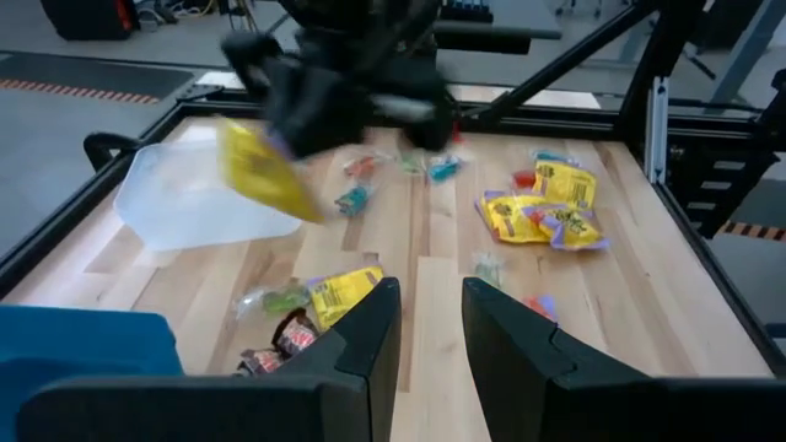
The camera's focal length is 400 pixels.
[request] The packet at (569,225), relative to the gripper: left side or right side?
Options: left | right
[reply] right
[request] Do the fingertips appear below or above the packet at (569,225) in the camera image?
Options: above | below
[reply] below
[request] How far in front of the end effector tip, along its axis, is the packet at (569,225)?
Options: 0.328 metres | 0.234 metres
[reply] 0.328 metres
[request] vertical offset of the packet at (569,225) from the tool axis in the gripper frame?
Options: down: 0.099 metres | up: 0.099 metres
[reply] down: 0.099 metres
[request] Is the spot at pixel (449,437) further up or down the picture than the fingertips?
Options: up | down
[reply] down
